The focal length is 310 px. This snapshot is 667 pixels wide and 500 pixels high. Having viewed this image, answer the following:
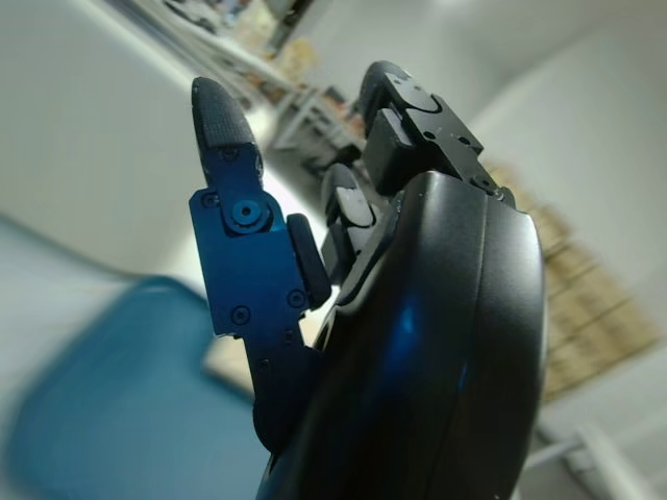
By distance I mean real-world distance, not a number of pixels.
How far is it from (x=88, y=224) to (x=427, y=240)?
0.259 meters

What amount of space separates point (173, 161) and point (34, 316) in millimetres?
123

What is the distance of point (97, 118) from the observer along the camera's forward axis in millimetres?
194

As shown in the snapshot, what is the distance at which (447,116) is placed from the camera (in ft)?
0.350

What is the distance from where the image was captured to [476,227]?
0.217 feet

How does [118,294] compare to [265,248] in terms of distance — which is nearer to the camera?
[265,248]

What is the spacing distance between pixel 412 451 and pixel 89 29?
24.0 centimetres

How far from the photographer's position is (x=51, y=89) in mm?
183

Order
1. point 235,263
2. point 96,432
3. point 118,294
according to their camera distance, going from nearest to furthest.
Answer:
1. point 235,263
2. point 96,432
3. point 118,294

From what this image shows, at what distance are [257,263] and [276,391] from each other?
28 mm

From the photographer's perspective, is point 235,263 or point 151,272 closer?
point 235,263

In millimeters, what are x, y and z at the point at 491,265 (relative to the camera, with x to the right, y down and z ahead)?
(33, 4, 62)

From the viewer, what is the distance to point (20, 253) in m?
0.197

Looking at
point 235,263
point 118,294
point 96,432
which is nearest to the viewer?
point 235,263

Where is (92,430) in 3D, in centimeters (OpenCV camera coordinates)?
(-12.6, 10.0, 16.7)

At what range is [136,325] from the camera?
221 mm

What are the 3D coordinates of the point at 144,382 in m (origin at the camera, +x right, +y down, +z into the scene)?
(-0.116, 0.088, 0.201)

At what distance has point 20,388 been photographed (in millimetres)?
157

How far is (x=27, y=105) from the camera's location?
0.187 meters

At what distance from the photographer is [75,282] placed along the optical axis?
208 mm

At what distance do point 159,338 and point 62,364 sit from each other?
0.059 metres

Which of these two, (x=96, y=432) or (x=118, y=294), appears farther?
(x=118, y=294)

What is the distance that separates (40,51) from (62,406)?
0.198 m
